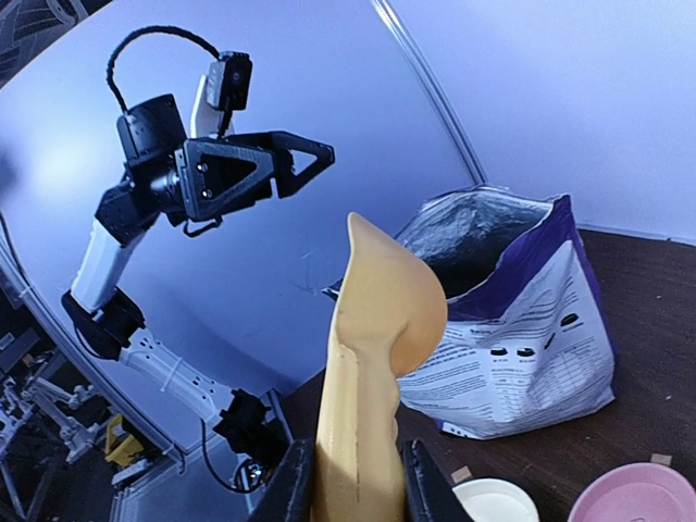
Next: point (x=301, y=294) or point (x=550, y=392), which is closer to the camera? point (x=550, y=392)
Next: point (x=89, y=249) or point (x=208, y=381), which is closer to the camera? point (x=89, y=249)
Next: point (x=646, y=358) or point (x=596, y=125), which is closer to the camera? point (x=646, y=358)
From where this photo was taken, how far away is point (x=624, y=112)? No need to be exact. 46 cm
What is the direct line distance between point (x=208, y=381) and point (x=89, y=249)? No need to be exact. 28 cm
If you measured straight from point (x=596, y=125) to point (x=646, y=358) with a ruler, what would you get? No need to be exact. 40 cm
From point (x=550, y=392), how far is point (x=624, y=112)? No need to be exact. 48 cm
